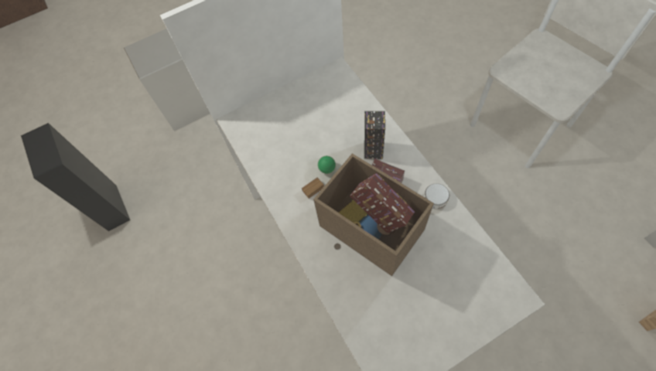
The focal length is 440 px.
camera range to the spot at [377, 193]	1.29 m
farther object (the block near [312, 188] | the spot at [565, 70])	the spot at [565, 70]
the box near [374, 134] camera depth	1.50 m
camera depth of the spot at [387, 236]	1.50 m
